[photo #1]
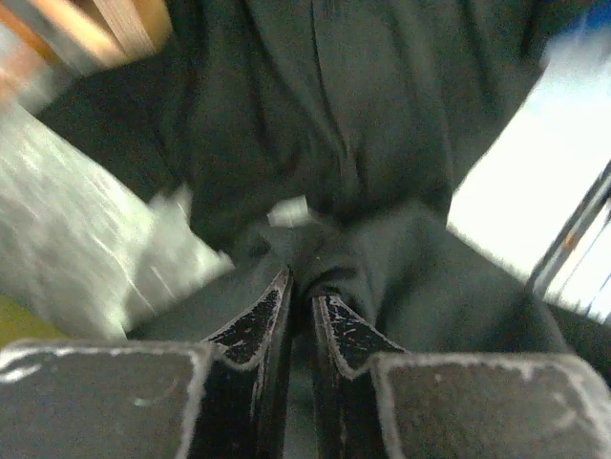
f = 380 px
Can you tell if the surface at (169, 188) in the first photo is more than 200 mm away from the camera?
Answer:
yes
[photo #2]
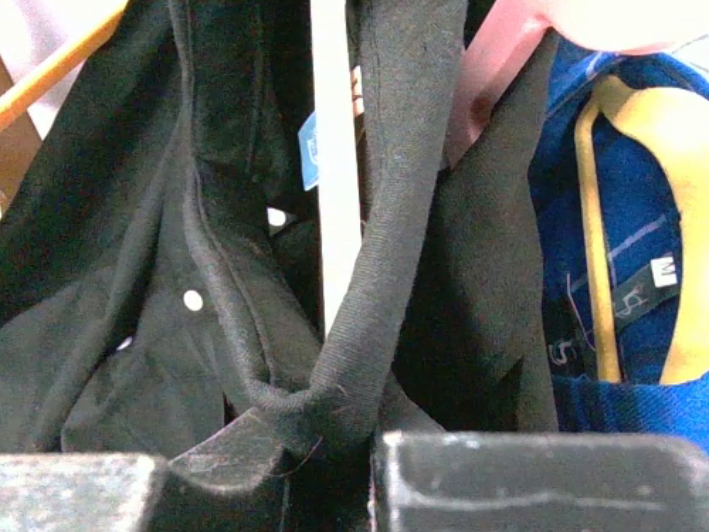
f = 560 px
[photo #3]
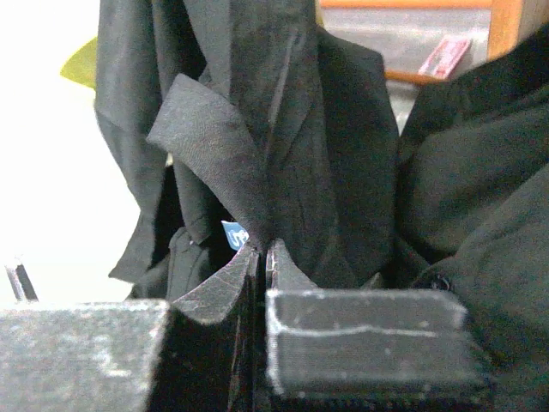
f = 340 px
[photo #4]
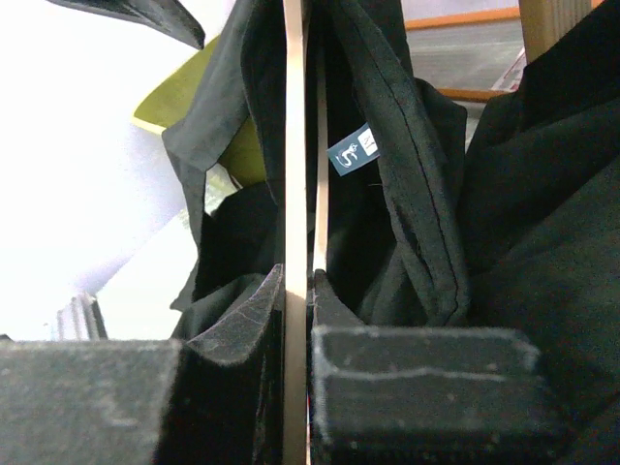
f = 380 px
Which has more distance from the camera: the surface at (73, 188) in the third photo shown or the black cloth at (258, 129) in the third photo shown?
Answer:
The surface at (73, 188) in the third photo shown, I'd say.
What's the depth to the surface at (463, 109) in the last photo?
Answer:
309 mm, roughly.
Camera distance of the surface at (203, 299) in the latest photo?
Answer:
Somewhere near 335 mm.
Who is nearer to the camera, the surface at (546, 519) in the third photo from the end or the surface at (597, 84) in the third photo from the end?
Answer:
Closer: the surface at (546, 519) in the third photo from the end
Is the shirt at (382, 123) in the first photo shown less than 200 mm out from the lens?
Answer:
no
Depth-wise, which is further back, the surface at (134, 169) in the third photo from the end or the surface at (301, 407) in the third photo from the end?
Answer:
It would be the surface at (134, 169) in the third photo from the end.
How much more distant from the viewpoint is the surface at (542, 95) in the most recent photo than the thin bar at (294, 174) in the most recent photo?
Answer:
Roughly 110 mm farther from the camera.
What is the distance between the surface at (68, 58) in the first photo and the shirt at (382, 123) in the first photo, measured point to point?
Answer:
They're about 260 mm apart.
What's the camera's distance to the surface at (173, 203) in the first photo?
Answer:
About 337 mm from the camera.
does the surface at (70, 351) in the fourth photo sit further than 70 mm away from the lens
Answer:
no
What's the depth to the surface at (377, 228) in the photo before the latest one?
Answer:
Maybe 253 mm.
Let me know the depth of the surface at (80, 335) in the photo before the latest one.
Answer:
32 mm, roughly.
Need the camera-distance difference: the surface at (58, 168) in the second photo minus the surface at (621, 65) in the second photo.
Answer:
My estimate is 112 mm.
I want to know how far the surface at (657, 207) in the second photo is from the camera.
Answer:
Somewhere near 190 mm.
